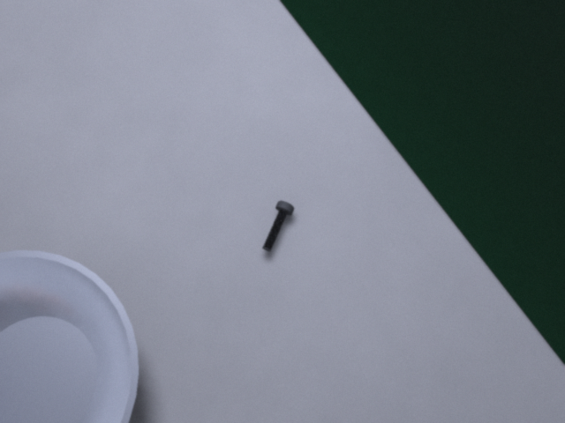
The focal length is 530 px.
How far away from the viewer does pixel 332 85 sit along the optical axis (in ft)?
0.990

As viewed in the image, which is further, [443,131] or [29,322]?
[443,131]

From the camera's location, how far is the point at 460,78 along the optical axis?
48.6cm

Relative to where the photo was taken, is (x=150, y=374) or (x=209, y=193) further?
(x=209, y=193)

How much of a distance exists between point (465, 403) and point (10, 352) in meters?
0.218

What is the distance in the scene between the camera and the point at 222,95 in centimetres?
29.9

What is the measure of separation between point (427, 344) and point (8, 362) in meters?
0.201

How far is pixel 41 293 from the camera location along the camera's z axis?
0.254 m

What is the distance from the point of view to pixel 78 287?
9.74 inches

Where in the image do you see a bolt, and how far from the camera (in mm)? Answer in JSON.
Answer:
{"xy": [278, 223], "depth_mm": 270}

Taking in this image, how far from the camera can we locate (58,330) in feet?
0.839

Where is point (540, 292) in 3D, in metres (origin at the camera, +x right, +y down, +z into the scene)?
(0.276, 0.086, 0.567)

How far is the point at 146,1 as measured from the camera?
0.318 m

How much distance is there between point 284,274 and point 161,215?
0.072 m

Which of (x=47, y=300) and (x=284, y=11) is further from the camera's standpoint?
(x=284, y=11)

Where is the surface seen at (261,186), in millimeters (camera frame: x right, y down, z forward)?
(-11, -13, 283)

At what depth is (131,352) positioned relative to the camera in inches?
8.89

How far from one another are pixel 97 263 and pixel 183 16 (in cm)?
15.4
